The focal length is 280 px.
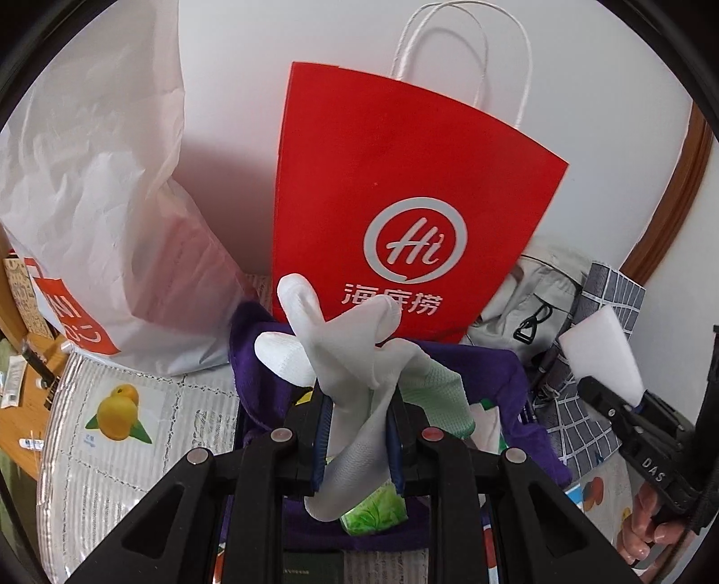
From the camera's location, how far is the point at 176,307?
0.173m

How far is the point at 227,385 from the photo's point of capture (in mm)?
256

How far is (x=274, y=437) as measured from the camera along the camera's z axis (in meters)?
0.075

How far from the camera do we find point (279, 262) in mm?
227

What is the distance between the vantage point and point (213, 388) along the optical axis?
0.248m

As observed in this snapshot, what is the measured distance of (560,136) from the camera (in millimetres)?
234

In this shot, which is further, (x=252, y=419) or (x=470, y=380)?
(x=470, y=380)

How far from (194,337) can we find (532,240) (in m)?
0.375

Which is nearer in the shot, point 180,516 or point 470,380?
point 180,516

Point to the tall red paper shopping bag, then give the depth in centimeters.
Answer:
[401,211], 19.1 centimeters

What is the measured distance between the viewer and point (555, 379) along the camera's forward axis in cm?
28.1

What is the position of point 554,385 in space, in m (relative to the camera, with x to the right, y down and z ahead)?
(0.259, 0.094, 0.282)

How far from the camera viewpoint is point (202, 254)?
0.190 m

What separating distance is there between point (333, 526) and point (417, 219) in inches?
10.28

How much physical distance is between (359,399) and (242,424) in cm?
14.5

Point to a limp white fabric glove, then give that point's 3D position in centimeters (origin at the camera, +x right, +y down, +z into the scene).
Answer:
(346,360), at (-0.3, 1.8, 10.3)

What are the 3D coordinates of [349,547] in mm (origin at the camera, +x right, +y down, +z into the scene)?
(-4, 180, 155)

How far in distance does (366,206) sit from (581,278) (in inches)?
11.57

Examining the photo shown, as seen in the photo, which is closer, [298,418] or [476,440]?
[298,418]
